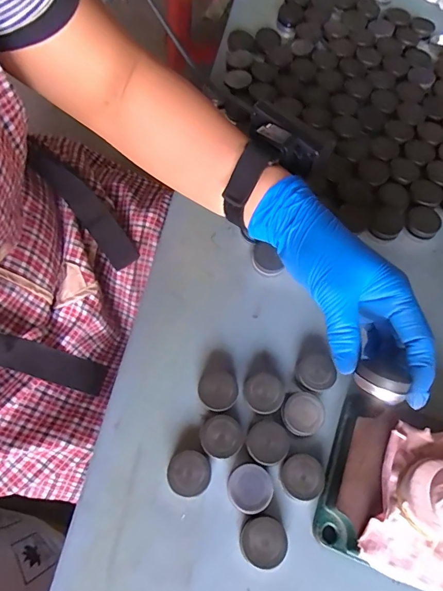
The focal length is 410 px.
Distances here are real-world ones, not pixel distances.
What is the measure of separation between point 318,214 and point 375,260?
0.168ft

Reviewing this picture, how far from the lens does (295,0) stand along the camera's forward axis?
558 millimetres

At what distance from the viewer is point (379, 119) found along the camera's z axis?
1.534 ft

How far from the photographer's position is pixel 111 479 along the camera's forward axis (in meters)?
0.315

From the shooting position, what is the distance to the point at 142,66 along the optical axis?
1.098 ft

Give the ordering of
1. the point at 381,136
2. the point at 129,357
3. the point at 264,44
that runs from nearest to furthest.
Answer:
the point at 129,357, the point at 381,136, the point at 264,44

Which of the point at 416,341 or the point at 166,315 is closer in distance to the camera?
the point at 416,341

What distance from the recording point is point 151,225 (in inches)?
18.02

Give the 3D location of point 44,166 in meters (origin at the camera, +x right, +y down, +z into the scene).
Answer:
(-0.184, -0.134, 0.425)

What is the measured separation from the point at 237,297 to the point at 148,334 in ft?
0.291

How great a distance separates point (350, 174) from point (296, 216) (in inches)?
6.92

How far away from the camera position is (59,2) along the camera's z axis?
26.4cm

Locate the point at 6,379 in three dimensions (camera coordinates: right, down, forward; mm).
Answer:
(-208, 81, 395)

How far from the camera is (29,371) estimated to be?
1.265 feet

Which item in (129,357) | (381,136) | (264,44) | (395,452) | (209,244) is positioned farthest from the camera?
(264,44)

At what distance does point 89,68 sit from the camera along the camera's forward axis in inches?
12.28

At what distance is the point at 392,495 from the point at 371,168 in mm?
315

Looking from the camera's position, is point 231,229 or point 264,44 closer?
point 231,229

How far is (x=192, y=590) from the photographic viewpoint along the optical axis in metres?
0.287

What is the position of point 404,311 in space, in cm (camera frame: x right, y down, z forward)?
(12.0, 1.0, 26.8)

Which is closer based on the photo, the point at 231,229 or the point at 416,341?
the point at 416,341

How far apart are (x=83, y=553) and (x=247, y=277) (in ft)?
0.843

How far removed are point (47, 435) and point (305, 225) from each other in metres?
0.304
